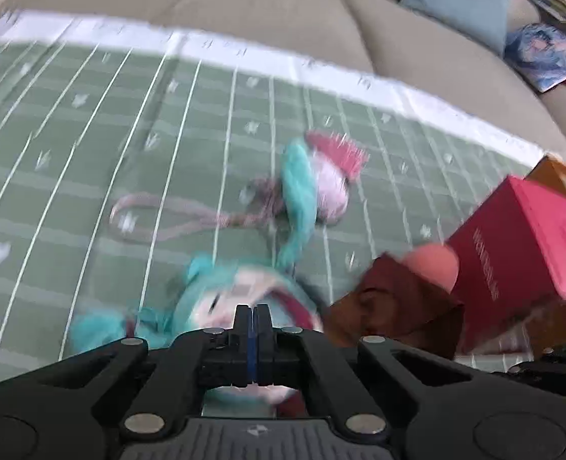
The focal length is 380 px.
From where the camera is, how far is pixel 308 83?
1.574 feet

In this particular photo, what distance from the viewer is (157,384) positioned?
0.236 feet

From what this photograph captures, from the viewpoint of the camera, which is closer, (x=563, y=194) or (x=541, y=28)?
(x=563, y=194)

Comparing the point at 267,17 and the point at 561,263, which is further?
the point at 267,17

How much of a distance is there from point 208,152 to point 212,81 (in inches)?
4.96

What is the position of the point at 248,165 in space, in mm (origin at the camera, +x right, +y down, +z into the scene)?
(-32, -60, 348)

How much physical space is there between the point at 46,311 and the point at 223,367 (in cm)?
18.3

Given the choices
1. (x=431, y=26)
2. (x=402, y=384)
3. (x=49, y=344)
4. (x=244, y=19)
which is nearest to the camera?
(x=402, y=384)

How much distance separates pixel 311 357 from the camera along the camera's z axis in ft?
0.293

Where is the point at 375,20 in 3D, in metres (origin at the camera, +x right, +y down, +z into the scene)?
(0.219, -0.475, 0.753)

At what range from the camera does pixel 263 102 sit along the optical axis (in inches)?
16.50

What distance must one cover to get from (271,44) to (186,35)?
0.132 meters

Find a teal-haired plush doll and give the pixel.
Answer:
(204,301)

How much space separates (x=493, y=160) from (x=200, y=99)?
1.501 feet

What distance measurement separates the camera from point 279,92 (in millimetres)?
443

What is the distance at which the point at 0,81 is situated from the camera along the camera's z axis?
31.7cm

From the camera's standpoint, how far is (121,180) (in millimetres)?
293

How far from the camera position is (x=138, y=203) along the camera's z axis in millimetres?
285
